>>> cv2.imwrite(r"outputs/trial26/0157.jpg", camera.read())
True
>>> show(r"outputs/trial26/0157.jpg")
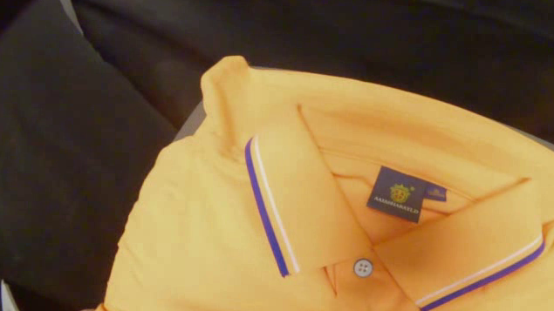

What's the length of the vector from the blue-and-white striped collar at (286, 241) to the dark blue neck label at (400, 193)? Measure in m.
0.067m
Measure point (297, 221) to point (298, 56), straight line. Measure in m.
0.604m
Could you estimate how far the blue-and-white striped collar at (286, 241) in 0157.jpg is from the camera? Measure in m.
0.138m
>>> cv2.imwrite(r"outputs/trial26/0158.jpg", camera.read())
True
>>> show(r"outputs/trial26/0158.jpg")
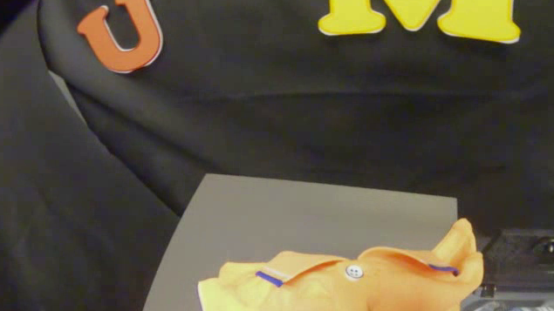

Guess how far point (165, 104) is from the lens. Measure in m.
0.756m
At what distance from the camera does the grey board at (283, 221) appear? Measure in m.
0.322m
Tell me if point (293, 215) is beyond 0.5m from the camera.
No
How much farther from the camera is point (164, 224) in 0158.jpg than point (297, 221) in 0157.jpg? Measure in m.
1.033m
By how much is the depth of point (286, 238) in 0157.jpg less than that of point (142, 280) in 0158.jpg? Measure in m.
0.893m
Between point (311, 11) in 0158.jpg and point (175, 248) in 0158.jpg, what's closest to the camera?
Point (175, 248) in 0158.jpg
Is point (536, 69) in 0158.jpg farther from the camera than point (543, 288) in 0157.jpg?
Yes
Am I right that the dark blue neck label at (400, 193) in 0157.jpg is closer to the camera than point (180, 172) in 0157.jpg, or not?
Yes
